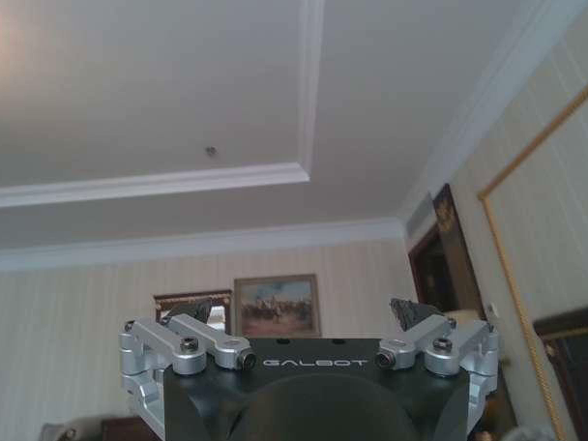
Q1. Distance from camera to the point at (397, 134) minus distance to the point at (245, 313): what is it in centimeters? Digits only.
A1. -99

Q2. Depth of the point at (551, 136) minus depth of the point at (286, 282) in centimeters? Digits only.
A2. -201

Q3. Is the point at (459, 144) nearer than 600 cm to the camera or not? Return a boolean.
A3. True

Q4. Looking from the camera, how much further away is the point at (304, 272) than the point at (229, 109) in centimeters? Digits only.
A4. 144

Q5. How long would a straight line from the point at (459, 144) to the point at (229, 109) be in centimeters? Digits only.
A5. 158

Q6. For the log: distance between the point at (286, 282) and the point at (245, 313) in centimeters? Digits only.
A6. 50

